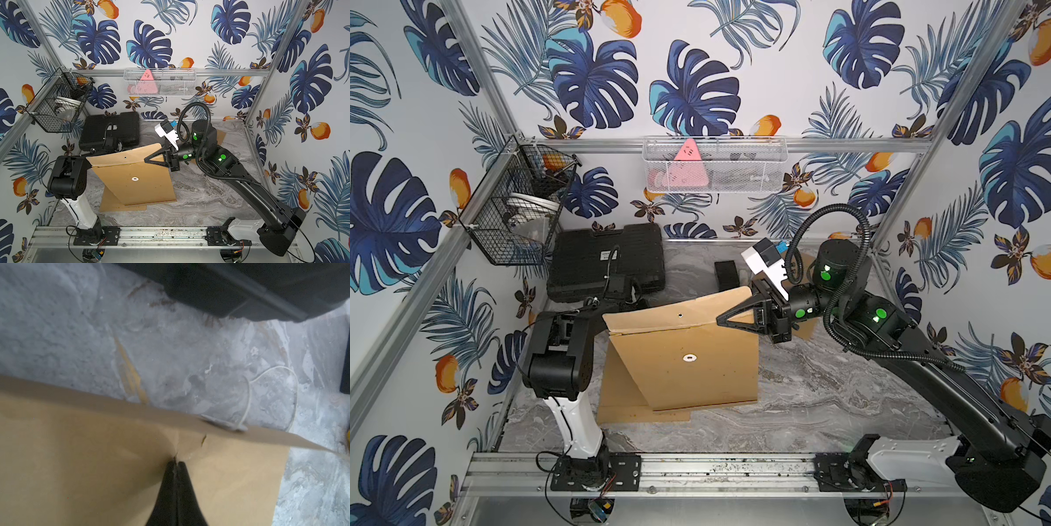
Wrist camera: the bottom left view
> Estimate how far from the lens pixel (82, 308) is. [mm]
roughly 67 mm
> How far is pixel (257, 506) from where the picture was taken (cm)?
roughly 14.1 cm
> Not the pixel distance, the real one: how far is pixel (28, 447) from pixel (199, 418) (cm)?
roughly 8.9 cm
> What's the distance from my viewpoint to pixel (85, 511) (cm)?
roughly 8.0 cm
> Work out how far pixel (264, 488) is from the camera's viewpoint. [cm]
roughly 14.0 cm
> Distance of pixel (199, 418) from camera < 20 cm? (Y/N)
Y
